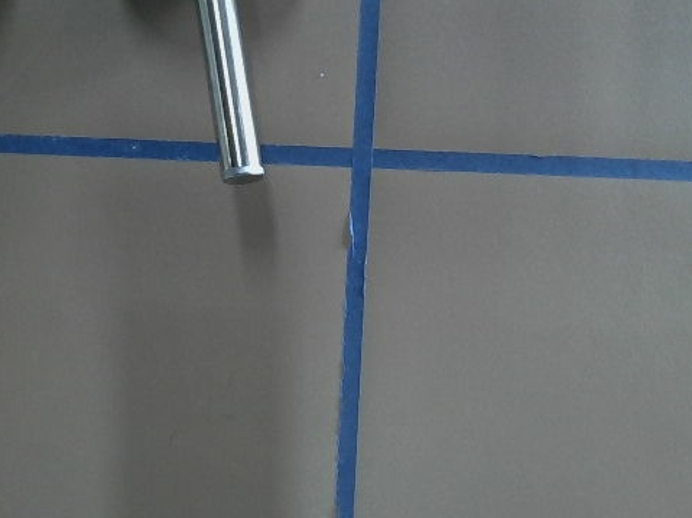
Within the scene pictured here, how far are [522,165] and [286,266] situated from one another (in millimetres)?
131

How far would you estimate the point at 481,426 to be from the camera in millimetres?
346

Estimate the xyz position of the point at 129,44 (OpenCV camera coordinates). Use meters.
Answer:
(-0.112, -0.112, 0.345)

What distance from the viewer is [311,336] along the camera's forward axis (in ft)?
1.142

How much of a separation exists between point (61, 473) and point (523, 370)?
0.820 feet

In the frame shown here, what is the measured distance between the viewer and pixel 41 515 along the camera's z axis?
1.175 ft

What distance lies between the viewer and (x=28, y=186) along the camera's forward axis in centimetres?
35.0

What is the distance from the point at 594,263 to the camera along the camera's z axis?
34.0 centimetres

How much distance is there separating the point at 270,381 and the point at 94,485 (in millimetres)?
110

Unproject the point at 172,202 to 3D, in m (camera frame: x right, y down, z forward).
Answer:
(-0.090, -0.029, 0.348)

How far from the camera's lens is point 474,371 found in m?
0.345

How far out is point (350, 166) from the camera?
34.3cm

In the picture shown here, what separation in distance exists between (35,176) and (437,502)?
27.1 centimetres

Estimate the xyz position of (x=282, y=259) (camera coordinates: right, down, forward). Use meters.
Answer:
(-0.033, 0.000, 0.347)

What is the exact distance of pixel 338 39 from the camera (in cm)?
34.0

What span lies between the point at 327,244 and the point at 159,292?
9.2 cm

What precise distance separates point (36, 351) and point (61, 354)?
0.044 ft

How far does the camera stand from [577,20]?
33.5 cm
